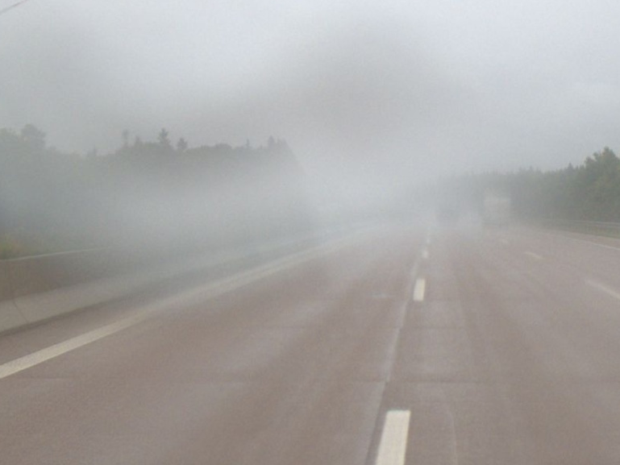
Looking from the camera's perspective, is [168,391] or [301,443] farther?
[168,391]

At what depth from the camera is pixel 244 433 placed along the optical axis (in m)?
8.77

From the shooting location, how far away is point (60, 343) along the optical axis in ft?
46.9

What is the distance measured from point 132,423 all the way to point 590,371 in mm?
4504

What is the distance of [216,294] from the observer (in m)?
22.4

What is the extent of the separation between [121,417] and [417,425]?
2168mm

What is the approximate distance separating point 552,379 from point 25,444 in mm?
4869

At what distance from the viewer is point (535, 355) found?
13.0 meters

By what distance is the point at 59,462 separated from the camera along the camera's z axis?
8.14m

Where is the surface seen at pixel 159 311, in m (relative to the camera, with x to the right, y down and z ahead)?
(-2.09, 1.05, 18.76)

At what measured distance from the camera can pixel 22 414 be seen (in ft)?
32.4

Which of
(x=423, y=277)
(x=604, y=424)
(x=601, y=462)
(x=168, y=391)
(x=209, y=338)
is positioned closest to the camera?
(x=601, y=462)

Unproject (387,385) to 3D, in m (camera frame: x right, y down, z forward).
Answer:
(0.65, 1.22, 10.97)

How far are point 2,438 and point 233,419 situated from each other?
5.10ft

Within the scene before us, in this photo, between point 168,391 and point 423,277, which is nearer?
point 168,391

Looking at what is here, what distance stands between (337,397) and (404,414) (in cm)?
106

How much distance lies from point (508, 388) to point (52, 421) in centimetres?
370

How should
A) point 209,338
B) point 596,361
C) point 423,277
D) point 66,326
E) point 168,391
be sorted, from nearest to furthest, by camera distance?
point 168,391 → point 596,361 → point 209,338 → point 66,326 → point 423,277

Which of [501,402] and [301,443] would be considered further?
[501,402]

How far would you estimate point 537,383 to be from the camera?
437 inches

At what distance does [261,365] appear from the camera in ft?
41.0

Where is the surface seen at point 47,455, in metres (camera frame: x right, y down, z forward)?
(-1.59, 1.30, 8.27)

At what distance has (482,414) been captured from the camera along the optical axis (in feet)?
31.3
